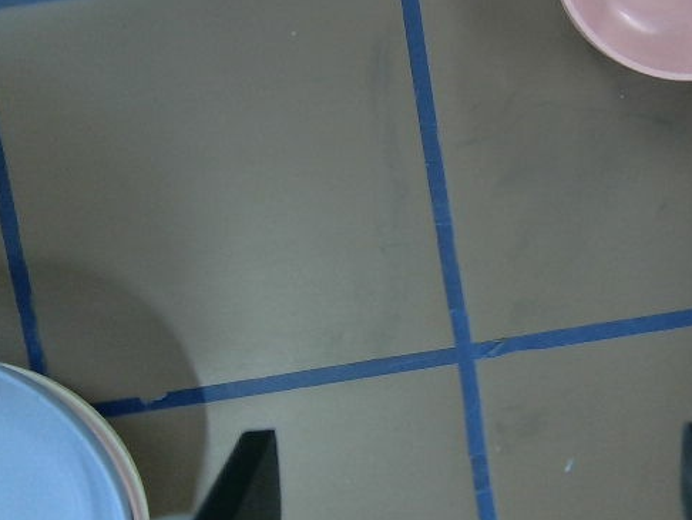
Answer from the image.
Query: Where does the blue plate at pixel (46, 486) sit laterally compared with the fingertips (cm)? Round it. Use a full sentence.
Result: For the fingers to line up with the blue plate at pixel (46, 486), the hand should shift 23 centimetres left.
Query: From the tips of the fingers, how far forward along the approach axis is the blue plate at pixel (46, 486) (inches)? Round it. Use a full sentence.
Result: In the gripper's forward direction, the gap from the tips to the blue plate at pixel (46, 486) measures 8 inches.
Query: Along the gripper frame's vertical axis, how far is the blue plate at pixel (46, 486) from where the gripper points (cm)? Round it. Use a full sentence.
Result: The up/down offset of the blue plate at pixel (46, 486) from the tool axis, in the tool frame, is 13 centimetres down.
